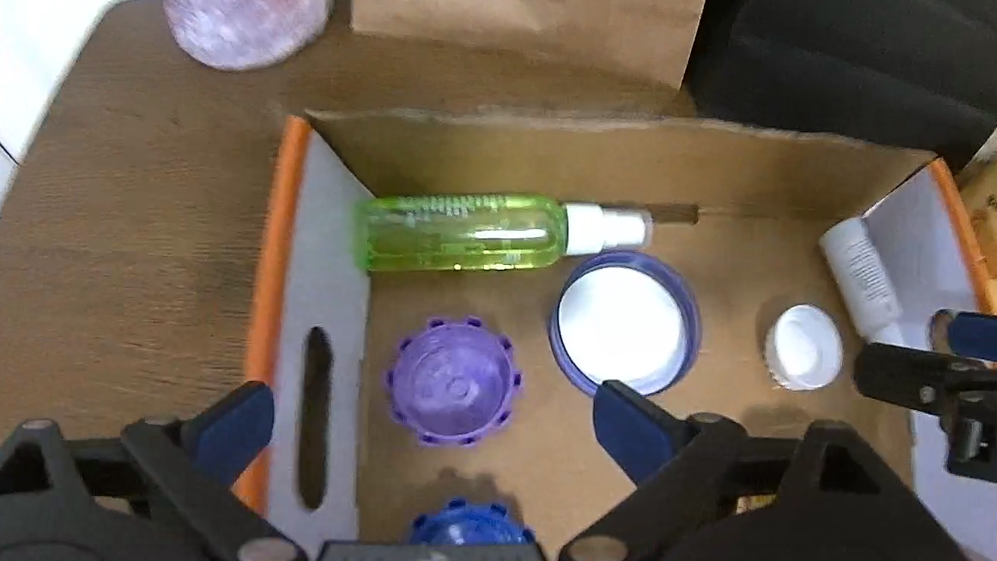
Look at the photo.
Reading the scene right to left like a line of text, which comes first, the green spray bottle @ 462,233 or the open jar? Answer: the open jar
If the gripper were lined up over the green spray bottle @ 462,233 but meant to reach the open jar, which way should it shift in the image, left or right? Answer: right
